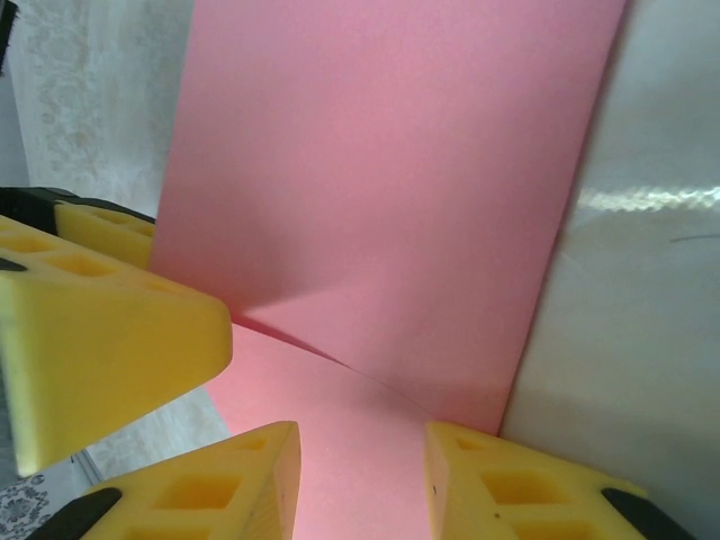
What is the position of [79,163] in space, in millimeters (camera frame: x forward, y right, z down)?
(303, -195, -77)

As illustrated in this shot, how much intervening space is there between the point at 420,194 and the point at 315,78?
0.04 m

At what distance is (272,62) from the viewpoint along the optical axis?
10.4 cm

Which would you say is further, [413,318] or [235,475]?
[413,318]

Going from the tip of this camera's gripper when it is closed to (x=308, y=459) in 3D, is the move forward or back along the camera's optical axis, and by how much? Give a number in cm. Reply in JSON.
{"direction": "forward", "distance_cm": 2.6}

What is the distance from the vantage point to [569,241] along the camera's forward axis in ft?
0.23

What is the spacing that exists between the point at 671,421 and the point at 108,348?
9.0 cm

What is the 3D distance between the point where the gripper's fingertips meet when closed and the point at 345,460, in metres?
0.02

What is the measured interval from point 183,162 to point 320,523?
106 millimetres

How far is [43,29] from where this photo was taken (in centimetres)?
32.4

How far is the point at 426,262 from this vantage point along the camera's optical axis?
3.48 inches

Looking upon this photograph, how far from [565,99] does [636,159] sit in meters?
0.01

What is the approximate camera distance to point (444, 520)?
73 millimetres

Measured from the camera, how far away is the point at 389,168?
91 mm

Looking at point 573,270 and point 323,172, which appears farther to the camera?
point 323,172

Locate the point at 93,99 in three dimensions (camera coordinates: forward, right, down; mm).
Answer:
(253, -154, -101)

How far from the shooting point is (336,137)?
9.7cm

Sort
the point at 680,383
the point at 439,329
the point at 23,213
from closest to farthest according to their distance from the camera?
the point at 680,383 → the point at 439,329 → the point at 23,213

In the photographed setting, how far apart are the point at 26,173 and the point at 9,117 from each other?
0.213 ft

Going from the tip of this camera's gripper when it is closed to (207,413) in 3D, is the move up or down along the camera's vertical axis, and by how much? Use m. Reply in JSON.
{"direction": "down", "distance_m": 0.026}

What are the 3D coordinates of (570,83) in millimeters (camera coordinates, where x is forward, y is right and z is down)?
(65, 31, -28)

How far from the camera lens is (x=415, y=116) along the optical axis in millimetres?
85

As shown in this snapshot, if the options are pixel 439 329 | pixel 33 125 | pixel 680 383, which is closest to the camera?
pixel 680 383

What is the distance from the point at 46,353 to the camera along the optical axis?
6.6 centimetres

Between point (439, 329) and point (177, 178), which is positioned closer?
point (439, 329)

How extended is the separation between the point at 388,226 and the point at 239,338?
5.5 centimetres

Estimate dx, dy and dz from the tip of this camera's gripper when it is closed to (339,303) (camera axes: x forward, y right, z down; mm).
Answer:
(10, -6, -29)
